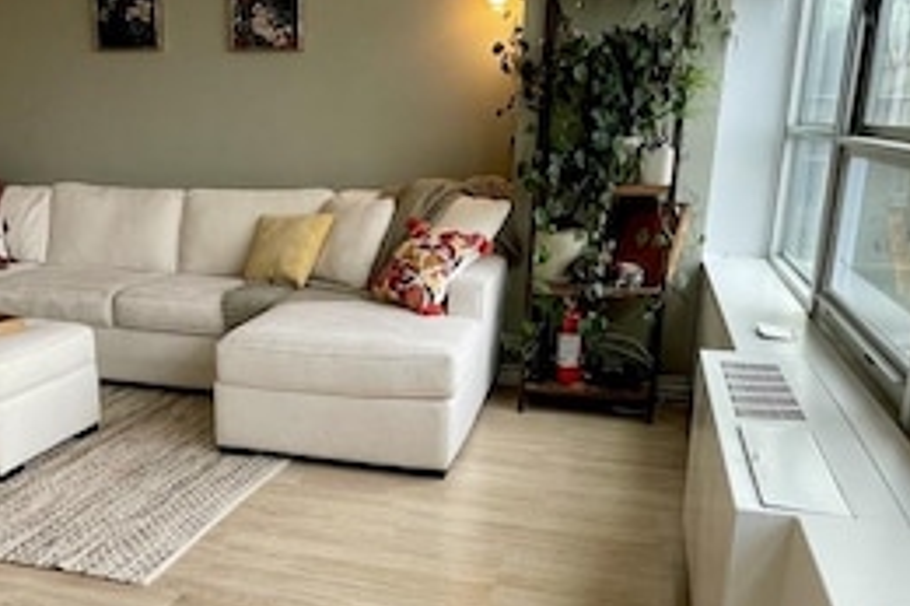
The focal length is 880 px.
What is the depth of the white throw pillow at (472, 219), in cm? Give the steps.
Opposite edges: (440, 209), (506, 221)
Physical size ≈ 28.1 cm
Size in pixels = sqrt((506 - 440)^2 + (221 - 209)^2) = 67 px
Distance = focal length * physical size / size in pixels = 880 * 28.1 / 67 = 369.1 cm
